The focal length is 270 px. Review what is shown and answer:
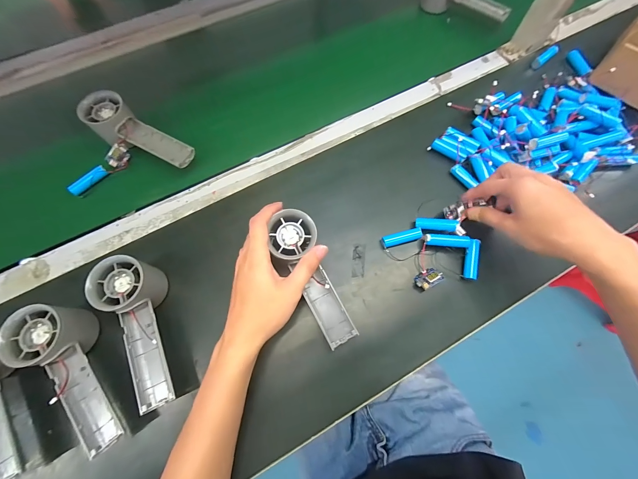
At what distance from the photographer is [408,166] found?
40.1 cm

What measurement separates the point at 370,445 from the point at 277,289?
320 millimetres

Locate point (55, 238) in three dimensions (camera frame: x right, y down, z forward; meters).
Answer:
(-0.748, -0.004, 0.763)

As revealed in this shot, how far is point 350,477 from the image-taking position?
0.376 metres

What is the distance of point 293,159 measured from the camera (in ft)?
1.286

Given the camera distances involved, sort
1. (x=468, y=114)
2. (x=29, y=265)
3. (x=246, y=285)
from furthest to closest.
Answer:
(x=468, y=114)
(x=29, y=265)
(x=246, y=285)

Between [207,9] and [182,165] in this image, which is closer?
[182,165]

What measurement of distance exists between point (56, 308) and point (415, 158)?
46.8 cm

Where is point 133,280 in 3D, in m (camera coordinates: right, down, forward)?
(-0.199, 0.045, 0.288)

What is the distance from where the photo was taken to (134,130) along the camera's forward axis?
0.379m

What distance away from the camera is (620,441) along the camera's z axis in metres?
0.312

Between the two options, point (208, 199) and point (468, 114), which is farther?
point (468, 114)

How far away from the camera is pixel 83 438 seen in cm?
25.4

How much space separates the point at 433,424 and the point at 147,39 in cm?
80.0

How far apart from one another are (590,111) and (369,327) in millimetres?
428

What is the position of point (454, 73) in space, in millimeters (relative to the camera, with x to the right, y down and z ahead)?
(225, -274, 443)

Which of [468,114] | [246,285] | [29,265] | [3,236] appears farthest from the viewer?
[3,236]

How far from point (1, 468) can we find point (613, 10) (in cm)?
105.5

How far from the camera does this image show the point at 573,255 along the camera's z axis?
0.247m

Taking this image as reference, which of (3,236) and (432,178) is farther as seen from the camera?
(3,236)

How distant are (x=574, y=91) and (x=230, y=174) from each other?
20.73 inches

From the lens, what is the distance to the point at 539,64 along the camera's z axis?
43.6 centimetres

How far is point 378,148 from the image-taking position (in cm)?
40.5
